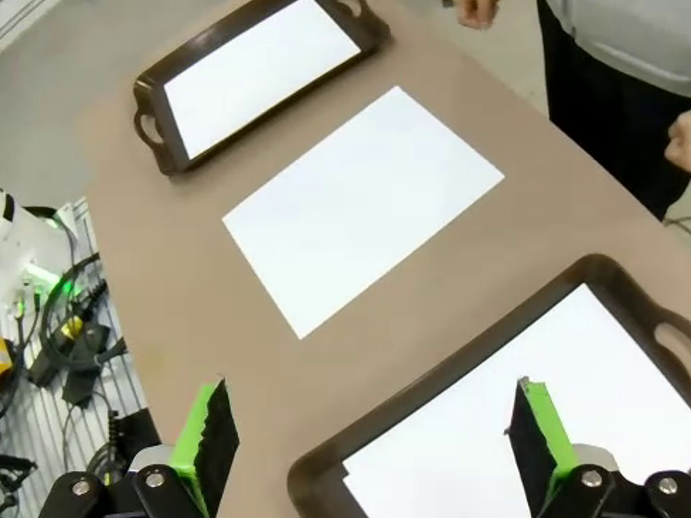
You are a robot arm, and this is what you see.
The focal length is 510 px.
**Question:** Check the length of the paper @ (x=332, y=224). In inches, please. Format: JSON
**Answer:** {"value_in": 11.5}

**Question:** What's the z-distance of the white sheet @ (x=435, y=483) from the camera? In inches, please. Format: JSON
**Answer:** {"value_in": 17.3}

